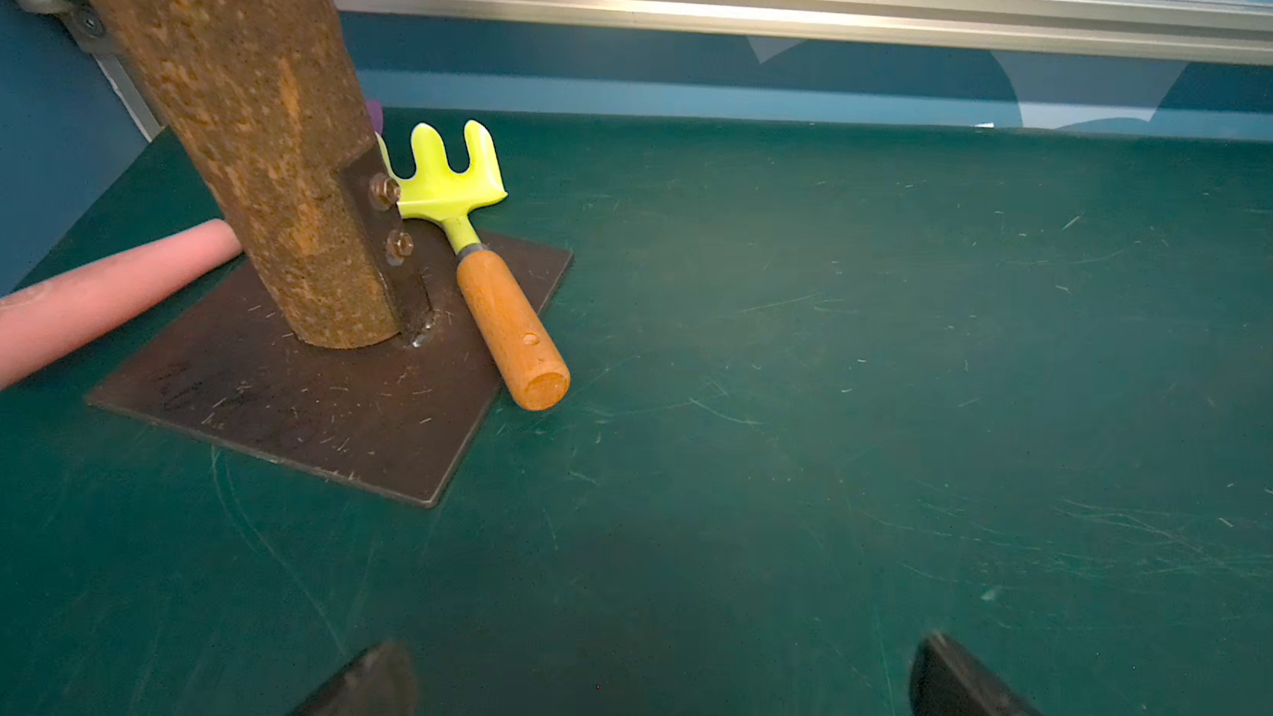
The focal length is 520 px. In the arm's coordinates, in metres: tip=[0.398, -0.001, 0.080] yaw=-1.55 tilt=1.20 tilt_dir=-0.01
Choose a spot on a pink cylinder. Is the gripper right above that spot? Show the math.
Pink cylinder: at (74, 308)
Going straight down, the gripper lands at: (648, 703)
Error right in the picture ≈ -0.225 m
Error up in the picture ≈ 0.114 m
Picture right, in the arm's axes = (cos(yaw), sin(yaw)) = (cos(-1.55), sin(-1.55)) = (0.021, -1.000)
Picture up, in the arm's axes = (-sin(yaw), cos(yaw)) = (1.000, 0.021)
Move = error right × picture right + error up × picture up = -0.225 × (0.021, -1.000) + 0.114 × (1.000, 0.021) = (0.109, 0.227) m
New position = tip + move = (0.398, -0.001) + (0.109, 0.227) = (0.507, 0.226) m
Length of the move = √(0.109² + 0.227²) = 0.252 m
Lined up (within 0.02 m)? 0.252 ≥ 0.02, so no
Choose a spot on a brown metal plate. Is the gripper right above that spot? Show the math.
Brown metal plate: at (298, 405)
Going straight down, the gripper lands at: (648, 703)
Error right in the picture ≈ -0.141 m
Error up in the picture ≈ 0.091 m
Picture right, in the arm's axes = (cos(yaw), sin(yaw)) = (cos(-1.55), sin(-1.55)) = (0.021, -1.000)
Picture up, in the arm's axes = (-sin(yaw), cos(yaw)) = (1.000, 0.021)
Move = error right × picture right + error up × picture up = -0.141 × (0.021, -1.000) + 0.091 × (1.000, 0.021) = (0.088, 0.143) m
New position = tip + move = (0.398, -0.001) + (0.088, 0.143) = (0.486, 0.142) m
Length of the move = √(0.088² + 0.143²) = 0.168 m
Lined up (within 0.02 m)? 0.168 ≥ 0.02, so no
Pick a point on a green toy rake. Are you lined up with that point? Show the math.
Green toy rake: at (496, 270)
Going straight down, the gripper lands at: (648, 703)
Error right in the picture ≈ -0.072 m
Error up in the picture ≈ 0.146 m
Picture right, in the arm's axes = (cos(yaw), sin(yaw)) = (cos(-1.55), sin(-1.55)) = (0.021, -1.000)
Picture up, in the arm's axes = (-sin(yaw), cos(yaw)) = (1.000, 0.021)
Move = error right × picture right + error up × picture up = -0.072 × (0.021, -1.000) + 0.146 × (1.000, 0.021) = (0.144, 0.075) m
New position = tip + move = (0.398, -0.001) + (0.144, 0.075) = (0.542, 0.074) m
Length of the move = √(0.144² + 0.075²) = 0.162 m
Lined up (within 0.02 m)? 0.162 ≥ 0.02, so no
